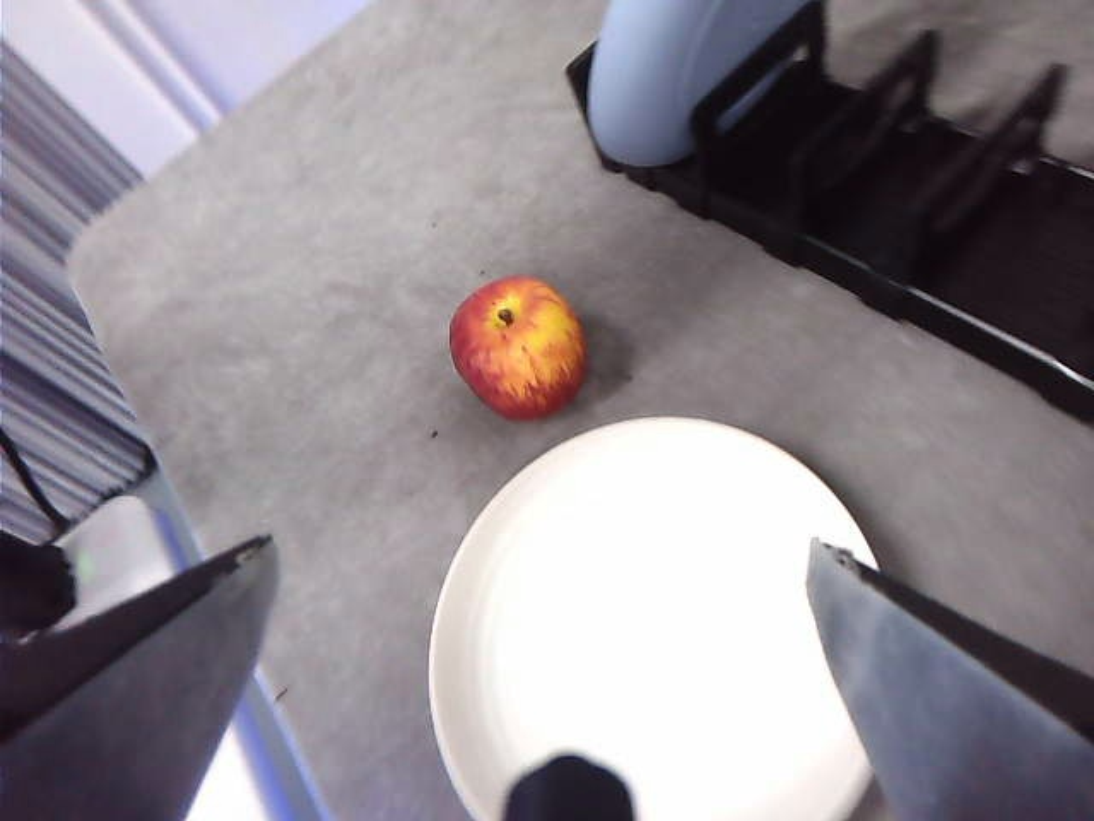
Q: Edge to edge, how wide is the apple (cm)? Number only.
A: 7.8
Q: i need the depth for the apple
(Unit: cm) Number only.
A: 38.9
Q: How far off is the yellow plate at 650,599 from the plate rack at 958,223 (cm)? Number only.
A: 23.9
